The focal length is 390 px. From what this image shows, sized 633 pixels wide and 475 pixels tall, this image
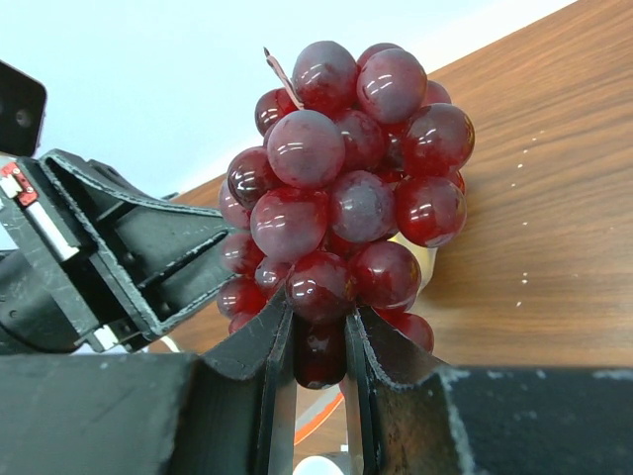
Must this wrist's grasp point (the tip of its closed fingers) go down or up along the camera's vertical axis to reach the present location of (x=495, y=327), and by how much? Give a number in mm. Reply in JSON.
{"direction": "down", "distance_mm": 55}

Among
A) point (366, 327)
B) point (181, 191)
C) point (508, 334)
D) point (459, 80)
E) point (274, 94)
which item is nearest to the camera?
point (366, 327)

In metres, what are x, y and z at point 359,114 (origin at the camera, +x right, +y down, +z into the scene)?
(0.011, -0.039, 0.117)

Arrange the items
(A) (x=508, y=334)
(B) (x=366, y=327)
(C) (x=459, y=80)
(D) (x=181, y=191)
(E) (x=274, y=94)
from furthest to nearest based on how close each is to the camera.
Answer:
1. (D) (x=181, y=191)
2. (C) (x=459, y=80)
3. (A) (x=508, y=334)
4. (E) (x=274, y=94)
5. (B) (x=366, y=327)

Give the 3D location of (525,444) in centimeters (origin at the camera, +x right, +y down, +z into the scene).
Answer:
(1.5, 1.5, 3.0)

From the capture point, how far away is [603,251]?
0.300 m

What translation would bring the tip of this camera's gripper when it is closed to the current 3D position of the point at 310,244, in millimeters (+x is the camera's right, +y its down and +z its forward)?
(-3, -18, -39)

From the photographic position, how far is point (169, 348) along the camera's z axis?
63.5 centimetres

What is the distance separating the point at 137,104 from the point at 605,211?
552mm

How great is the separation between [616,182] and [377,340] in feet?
1.035

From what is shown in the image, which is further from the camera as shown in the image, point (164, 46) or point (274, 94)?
point (164, 46)

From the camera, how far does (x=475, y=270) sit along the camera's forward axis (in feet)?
1.190

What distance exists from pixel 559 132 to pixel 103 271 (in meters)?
0.366

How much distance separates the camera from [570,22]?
35.3 centimetres

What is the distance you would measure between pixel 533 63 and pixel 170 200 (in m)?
0.673

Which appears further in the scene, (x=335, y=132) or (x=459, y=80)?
(x=459, y=80)

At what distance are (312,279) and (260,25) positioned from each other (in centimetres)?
39.4

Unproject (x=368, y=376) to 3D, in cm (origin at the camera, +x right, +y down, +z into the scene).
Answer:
(0.7, 2.1, 6.2)

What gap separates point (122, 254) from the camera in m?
0.182

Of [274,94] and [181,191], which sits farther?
[181,191]

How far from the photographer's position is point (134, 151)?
64.6cm

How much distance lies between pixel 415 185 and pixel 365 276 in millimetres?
31

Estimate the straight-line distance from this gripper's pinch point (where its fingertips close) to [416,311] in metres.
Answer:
0.265

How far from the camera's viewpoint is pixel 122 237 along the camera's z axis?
19.1 centimetres

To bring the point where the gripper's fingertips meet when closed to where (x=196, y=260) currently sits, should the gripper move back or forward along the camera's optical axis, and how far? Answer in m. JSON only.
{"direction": "forward", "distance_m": 0.043}

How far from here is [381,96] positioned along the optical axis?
11.1 cm

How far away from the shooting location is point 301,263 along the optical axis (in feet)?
0.359
